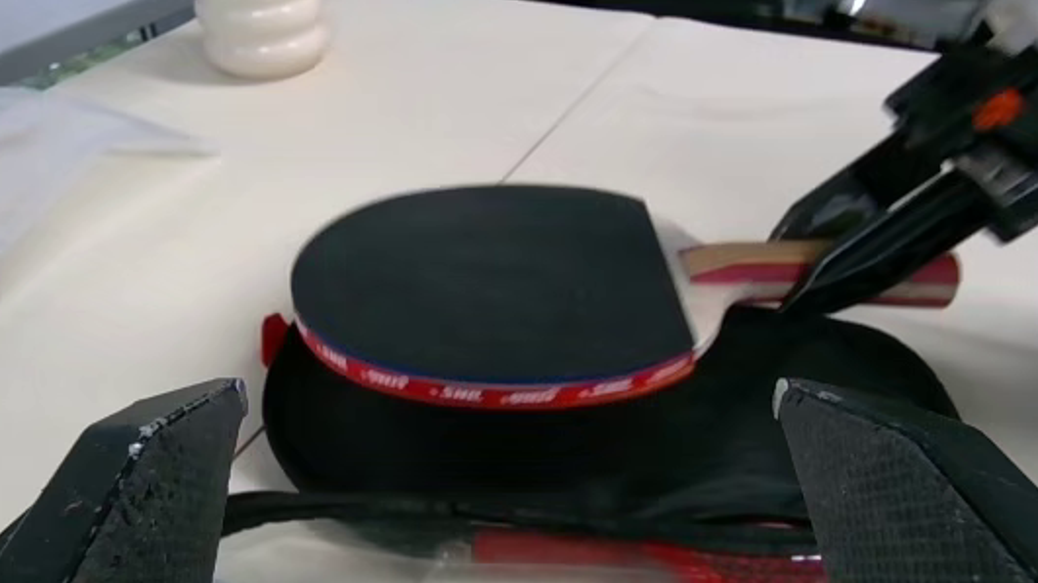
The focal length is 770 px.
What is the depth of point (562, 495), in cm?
27.4
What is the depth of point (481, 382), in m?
0.25
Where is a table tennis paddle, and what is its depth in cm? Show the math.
Pixel: (503, 296)
Endpoints: (294, 297), (780, 297)
Size in pixels = 780 - 294 = 486 px
True size ≈ 18.6 cm
Distance = focal length * true size / size in pixels = 770 * 18.6 / 486 = 29.5 cm
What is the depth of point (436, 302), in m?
0.28
